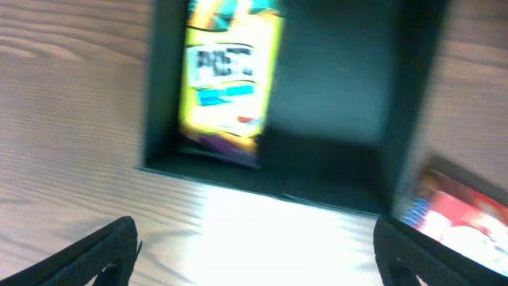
Prompt: left or right for the box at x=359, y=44
Response: Right.

Prompt: Determine whether the gripper is lined up with the lime-green Pretz packet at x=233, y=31 to a tolerance of 35mm. (Y/N)
Response: N.

Prompt: please estimate depth for the box
(in mm)
Response: 230mm.

